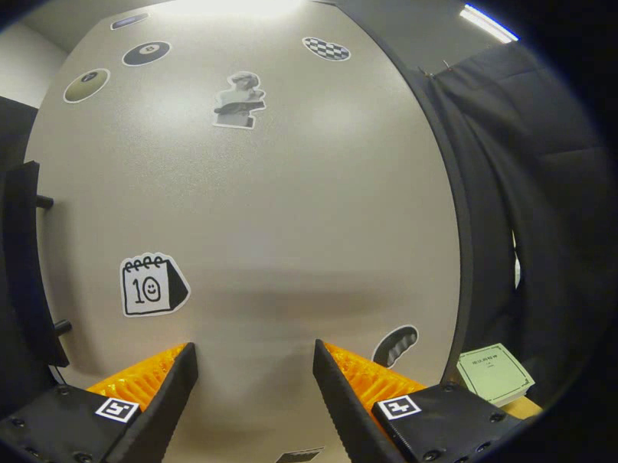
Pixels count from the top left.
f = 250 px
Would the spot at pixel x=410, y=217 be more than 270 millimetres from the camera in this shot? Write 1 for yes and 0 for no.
0
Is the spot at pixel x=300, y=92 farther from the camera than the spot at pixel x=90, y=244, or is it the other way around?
spot at pixel x=300, y=92
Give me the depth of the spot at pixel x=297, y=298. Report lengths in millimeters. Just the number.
155
